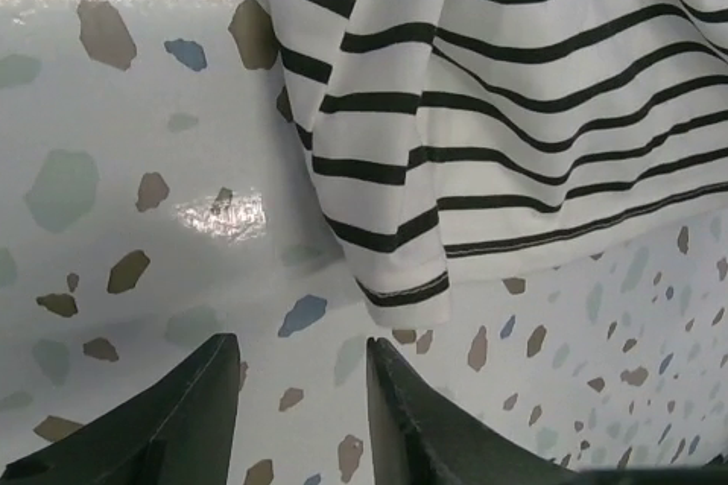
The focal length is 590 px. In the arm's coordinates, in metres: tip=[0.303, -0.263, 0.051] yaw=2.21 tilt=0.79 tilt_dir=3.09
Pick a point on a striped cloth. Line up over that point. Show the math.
Striped cloth: at (541, 70)
Where the gripper would land: (233, 300)
Error right in the picture ~ 0.131 m
Error up in the picture ~ 0.071 m
Picture right, in the arm's axes = (cos(yaw), sin(yaw)) = (cos(2.21), sin(2.21)) = (-0.597, 0.803)
Picture up, in the arm's axes = (-sin(yaw), cos(yaw)) = (-0.803, -0.597)
Move = error right * picture right + error up * picture up = 0.131 * (-0.597, 0.803) + 0.071 * (-0.803, -0.597) = (-0.135, 0.063) m
Target = tip + move = (0.303, -0.263) + (-0.135, 0.063) = (0.168, -0.200) m
Length of the move = sqrt((-0.135)**2 + 0.063**2) = 0.149 m
Lined up to begin with (within 0.02 m)? 0.149 >= 0.02, so no
